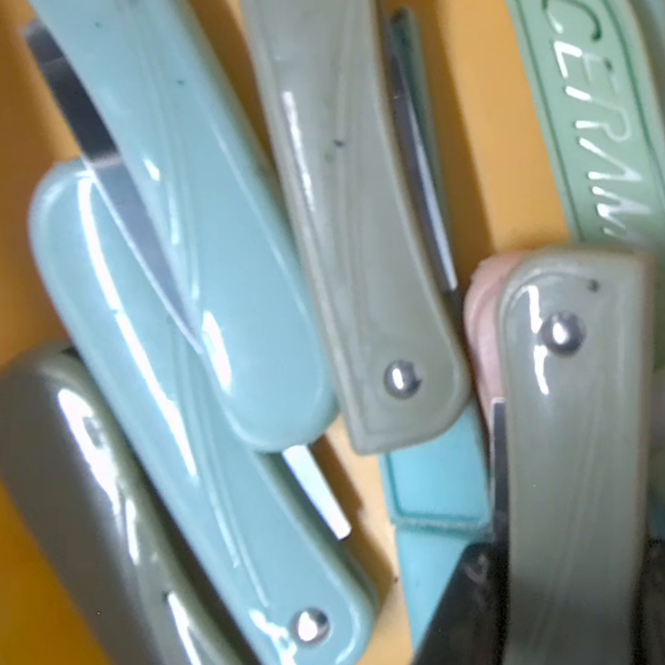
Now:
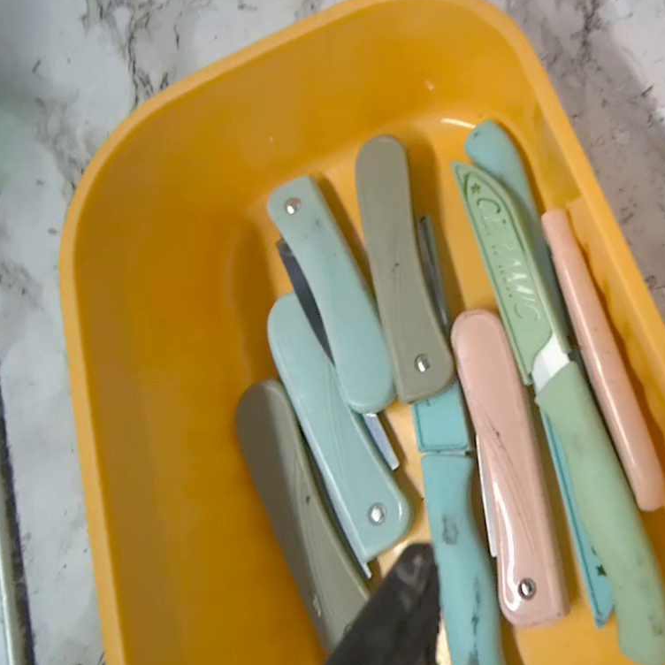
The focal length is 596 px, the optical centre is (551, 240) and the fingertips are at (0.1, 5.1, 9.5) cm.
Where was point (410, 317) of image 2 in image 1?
[375, 271]
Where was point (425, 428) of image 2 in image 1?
[404, 485]
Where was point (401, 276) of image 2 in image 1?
[349, 172]
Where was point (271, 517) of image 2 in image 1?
[94, 625]
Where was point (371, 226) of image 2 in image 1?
[274, 30]
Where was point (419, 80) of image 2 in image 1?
out of view
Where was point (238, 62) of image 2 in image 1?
out of view
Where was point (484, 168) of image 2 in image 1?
out of view
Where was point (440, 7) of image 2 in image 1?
out of view
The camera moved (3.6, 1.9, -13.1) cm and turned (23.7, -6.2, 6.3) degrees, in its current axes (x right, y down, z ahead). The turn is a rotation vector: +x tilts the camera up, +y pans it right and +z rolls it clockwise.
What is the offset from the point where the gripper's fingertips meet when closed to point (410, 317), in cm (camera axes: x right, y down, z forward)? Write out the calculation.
Match in image 1: (375, 271)
Lens distortion: small
Corrected for the turn = (375, 271) rotated by (-23.7, 6.2, -6.3) degrees = (446, 553)
Parallax in y = 553 - 317 = 236 px
Pixels from centre = 553 - 240 = 313 px
Depth = (focal length × move down - pixels from centre × move ahead) / parallax = (596 × 1.9 - 313 × (-13.1)) / 236 = (1132.4 - (-4100.3)) / 236 = 5232.7 / 236 = 22.2 cm
Right of the camera ≈ -5.3 cm
Down from the camera ≈ 2.7 cm
Offset = (right, down, depth) - fingertips = (-5.3, 2.7, 22.2) - (0.1, 5.1, 9.5) = (-5.4, -2.4, 12.7) cm
Between the fingers? no
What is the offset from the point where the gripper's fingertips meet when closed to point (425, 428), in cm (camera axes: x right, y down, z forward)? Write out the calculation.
Match in image 1: (404, 485)
Lens distortion: small
Corrected for the turn = (404, 485) rotated by (-23.7, 6.2, -6.3) degrees = (487, 865)
Parallax in y = 865 - 428 = 437 px
Pixels from centre = 865 - 240 = 625 px
Depth = (focal length × move down - pixels from centre × move ahead) / parallax = (596 × 1.9 - 625 × (-13.1)) / 437 = (1132.4 - (-8187.5)) / 437 = 9319.9 / 437 = 21.3 cm
Right of the camera ≈ -4.5 cm
Down from the camera ≈ 6.3 cm
Offset = (right, down, depth) - fingertips = (-4.5, 6.3, 21.3) - (0.1, 5.1, 9.5) = (-4.6, 1.2, 11.8) cm
Between the fingers? no
